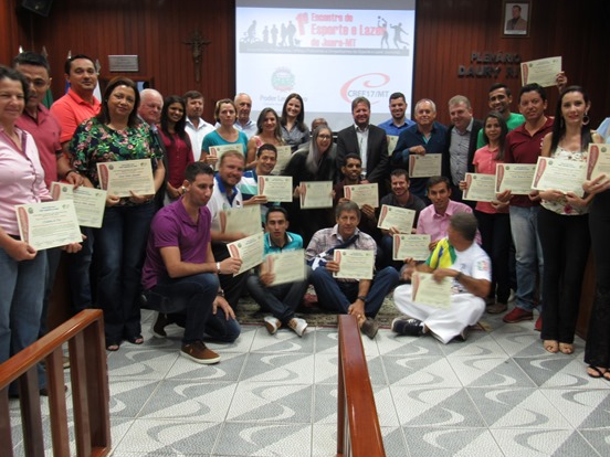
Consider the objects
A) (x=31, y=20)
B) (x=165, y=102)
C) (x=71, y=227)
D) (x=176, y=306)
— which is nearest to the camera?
(x=71, y=227)

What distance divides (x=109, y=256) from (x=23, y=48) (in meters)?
4.61

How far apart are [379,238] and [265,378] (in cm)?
197

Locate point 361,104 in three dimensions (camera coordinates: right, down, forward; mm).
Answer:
(476, -1036, 4365)

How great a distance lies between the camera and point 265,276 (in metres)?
3.45

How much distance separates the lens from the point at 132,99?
290cm

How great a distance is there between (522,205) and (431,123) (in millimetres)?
1163

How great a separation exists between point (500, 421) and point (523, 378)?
55 centimetres

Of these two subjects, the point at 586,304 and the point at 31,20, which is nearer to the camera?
the point at 586,304

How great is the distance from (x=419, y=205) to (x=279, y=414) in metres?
2.31

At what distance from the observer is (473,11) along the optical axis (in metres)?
6.37

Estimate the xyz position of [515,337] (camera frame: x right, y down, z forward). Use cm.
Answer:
(138, 71, 340)

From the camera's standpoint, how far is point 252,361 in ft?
9.88

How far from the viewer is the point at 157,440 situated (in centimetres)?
217

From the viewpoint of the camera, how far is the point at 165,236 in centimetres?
298

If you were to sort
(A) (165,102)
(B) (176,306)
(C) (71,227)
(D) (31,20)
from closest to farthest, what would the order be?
(C) (71,227) → (B) (176,306) → (A) (165,102) → (D) (31,20)

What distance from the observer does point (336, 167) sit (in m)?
4.31

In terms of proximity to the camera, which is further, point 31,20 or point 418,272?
point 31,20

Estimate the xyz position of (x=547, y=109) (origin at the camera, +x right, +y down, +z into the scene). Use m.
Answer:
(3.17, -1.55, 6.78)

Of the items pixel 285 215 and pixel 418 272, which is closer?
pixel 418 272

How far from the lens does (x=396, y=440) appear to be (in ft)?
7.12

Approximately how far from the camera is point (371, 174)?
4.41 metres

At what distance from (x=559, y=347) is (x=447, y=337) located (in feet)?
2.20
